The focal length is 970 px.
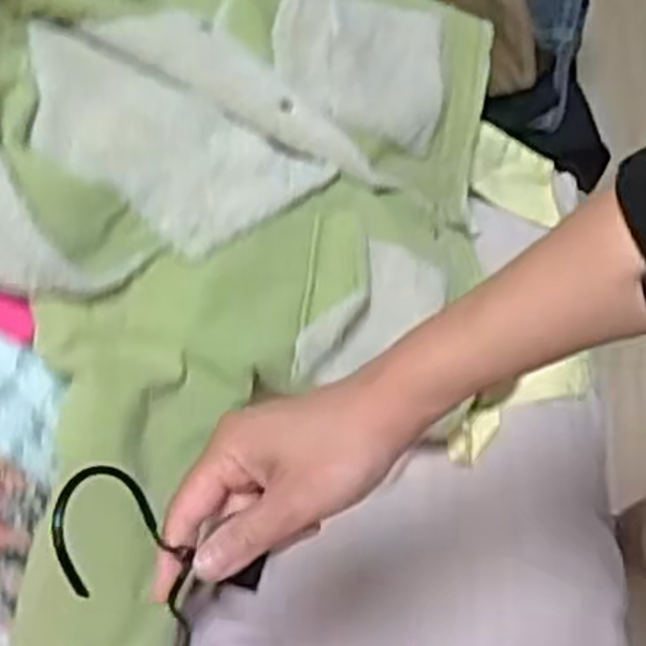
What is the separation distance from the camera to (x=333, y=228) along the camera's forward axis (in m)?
0.74

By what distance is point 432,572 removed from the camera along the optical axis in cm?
82.0

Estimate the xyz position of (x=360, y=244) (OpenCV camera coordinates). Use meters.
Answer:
(0.029, -0.061, 0.750)

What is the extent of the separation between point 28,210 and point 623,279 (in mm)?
382

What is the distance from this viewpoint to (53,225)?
0.63 m

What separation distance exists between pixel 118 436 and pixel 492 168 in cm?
47.2

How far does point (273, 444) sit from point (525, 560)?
1.486 ft

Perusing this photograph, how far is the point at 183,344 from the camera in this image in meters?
0.68

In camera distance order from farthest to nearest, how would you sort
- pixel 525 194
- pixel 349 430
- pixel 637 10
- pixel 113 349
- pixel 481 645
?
pixel 637 10
pixel 525 194
pixel 481 645
pixel 113 349
pixel 349 430

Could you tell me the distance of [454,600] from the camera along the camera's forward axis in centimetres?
81.3

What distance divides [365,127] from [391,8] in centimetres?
12.4

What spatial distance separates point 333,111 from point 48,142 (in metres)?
0.23

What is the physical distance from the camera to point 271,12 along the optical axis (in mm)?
778

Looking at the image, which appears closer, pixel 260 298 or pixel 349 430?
pixel 349 430

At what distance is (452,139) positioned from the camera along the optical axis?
2.816ft

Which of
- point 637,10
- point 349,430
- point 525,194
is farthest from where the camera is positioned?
point 637,10

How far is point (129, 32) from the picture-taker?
72.7 cm

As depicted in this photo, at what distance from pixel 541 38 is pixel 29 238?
60.5 cm

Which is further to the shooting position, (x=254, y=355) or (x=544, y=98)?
(x=544, y=98)

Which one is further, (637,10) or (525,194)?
(637,10)

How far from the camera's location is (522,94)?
936 millimetres

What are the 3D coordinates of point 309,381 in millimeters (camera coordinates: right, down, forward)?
(-9, 42, 699)

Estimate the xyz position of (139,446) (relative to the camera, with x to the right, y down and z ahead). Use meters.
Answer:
(-0.122, 0.082, 0.641)
